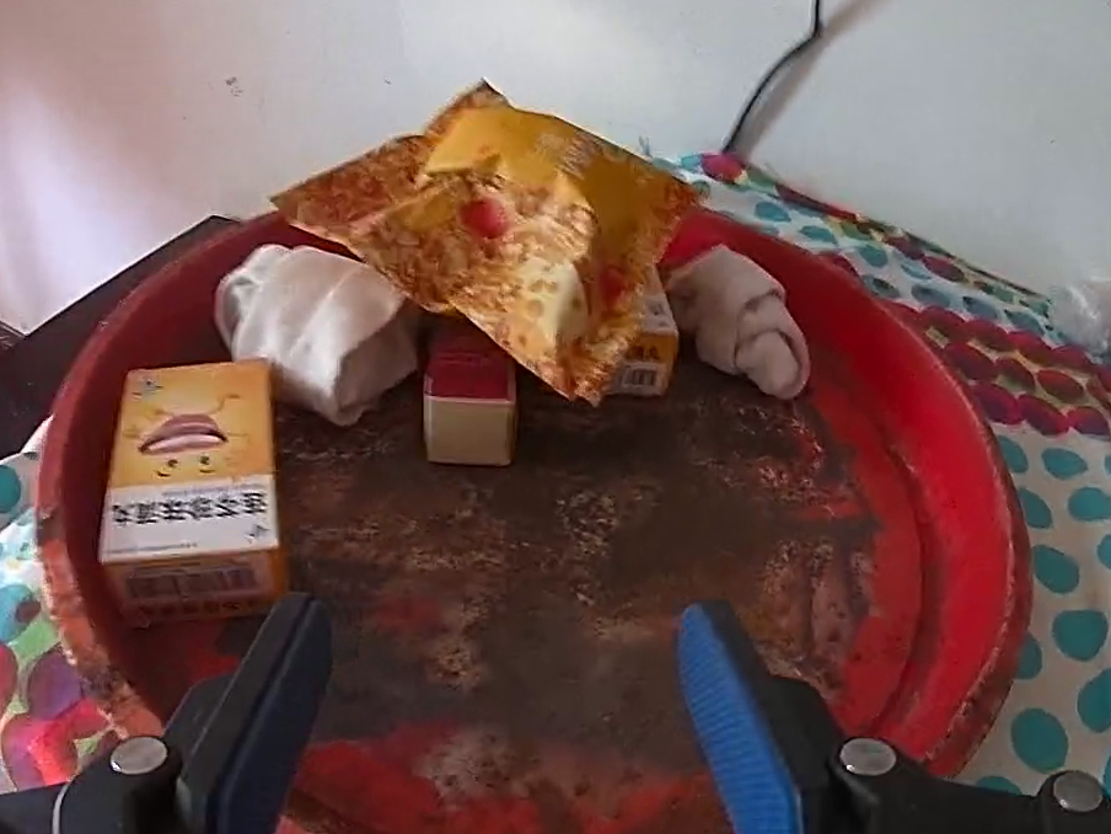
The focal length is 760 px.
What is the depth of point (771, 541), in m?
0.238
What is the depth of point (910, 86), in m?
0.385
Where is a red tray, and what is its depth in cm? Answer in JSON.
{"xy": [504, 768], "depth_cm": 17.5}
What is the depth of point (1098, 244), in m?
0.368
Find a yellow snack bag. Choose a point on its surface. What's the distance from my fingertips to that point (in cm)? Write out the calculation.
Where the fingertips would meet: at (500, 599), depth ≈ 13.1 cm
Yellow snack bag: at (504, 218), depth ≈ 25.6 cm
Forward = object depth − fingertip depth = 25.6 − 13.1 = 12.5 cm
Right of the fingertips ≈ 0.1 cm
Down from the fingertips ≈ -9.8 cm
Distance = √(forward² + right² + down²) = √(12.5² + 0.1² + (-9.8)²) = 15.9 cm
